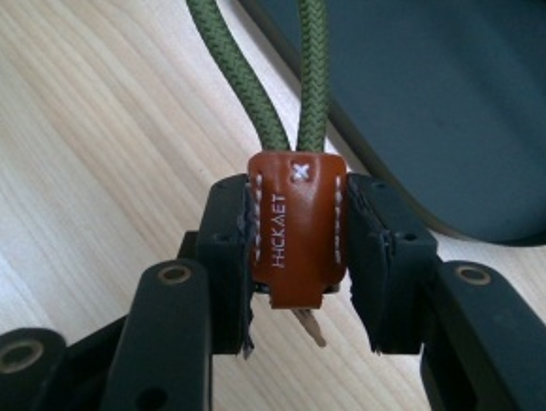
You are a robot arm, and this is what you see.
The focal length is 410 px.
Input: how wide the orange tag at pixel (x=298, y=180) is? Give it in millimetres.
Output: Close to 19 mm.
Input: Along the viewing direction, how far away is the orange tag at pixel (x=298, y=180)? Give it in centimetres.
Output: 8.2 cm from the camera.
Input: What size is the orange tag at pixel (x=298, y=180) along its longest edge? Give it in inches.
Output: About 1.2 in.
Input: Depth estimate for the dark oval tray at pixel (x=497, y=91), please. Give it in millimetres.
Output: 236 mm.
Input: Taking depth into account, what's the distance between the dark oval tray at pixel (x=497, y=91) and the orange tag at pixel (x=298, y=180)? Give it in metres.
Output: They're about 0.209 m apart.
